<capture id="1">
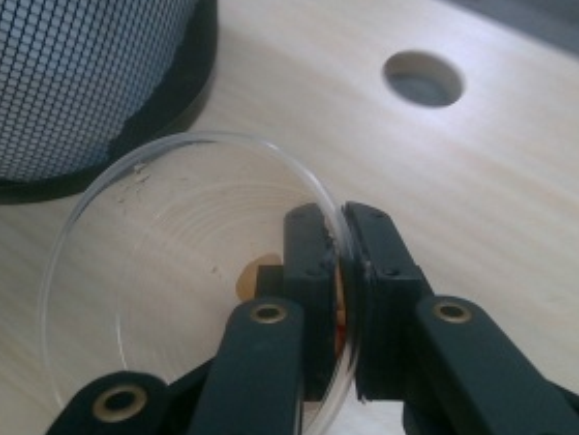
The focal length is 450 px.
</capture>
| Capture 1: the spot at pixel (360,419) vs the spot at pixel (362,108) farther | The spot at pixel (362,108) |
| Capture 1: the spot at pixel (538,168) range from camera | 24.3 cm |
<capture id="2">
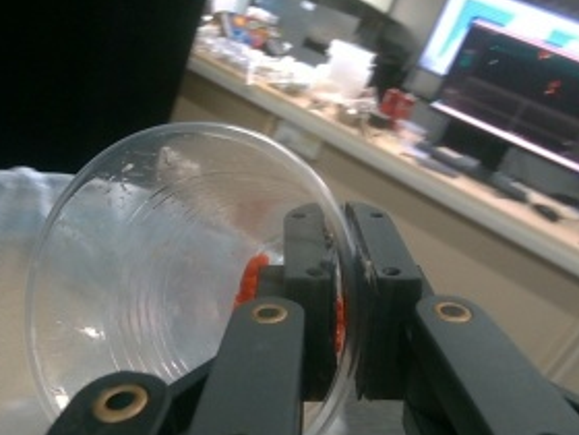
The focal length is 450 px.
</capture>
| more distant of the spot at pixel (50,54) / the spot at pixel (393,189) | The spot at pixel (393,189) |
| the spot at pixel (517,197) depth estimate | 147.2 cm |
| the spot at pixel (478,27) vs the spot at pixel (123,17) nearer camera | The spot at pixel (123,17) |
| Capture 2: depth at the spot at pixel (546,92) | 147.7 cm |
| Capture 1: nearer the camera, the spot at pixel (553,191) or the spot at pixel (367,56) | The spot at pixel (553,191) |
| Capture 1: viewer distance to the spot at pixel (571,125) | 26.0 cm |
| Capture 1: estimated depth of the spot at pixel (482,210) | 22.8 cm |
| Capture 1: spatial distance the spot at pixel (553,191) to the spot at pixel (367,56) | 13.1 cm |
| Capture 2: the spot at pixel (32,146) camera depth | 107.7 cm |
